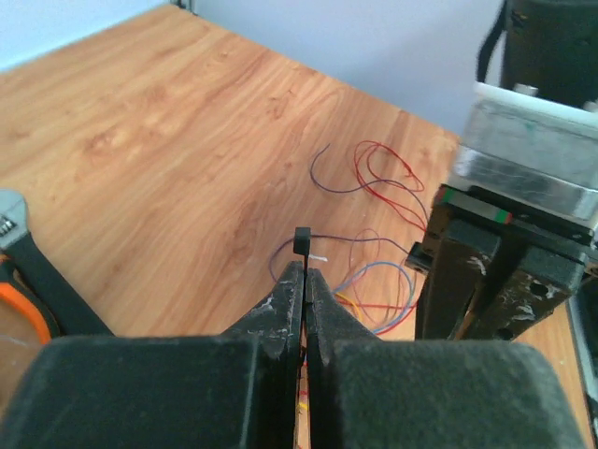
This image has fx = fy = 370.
1. Quick sanity check: the spot at pixel x=133, y=330 more than 540 millimeters out from the camera? (Y/N)
N
2. Between the spot at pixel x=279, y=411 and the spot at pixel x=80, y=71, which is at greater depth? Tell me briefly.
The more distant is the spot at pixel x=80, y=71.
3. The spot at pixel x=155, y=247 vs the spot at pixel x=302, y=207: is the first one nearer the camera? (Y/N)
Y
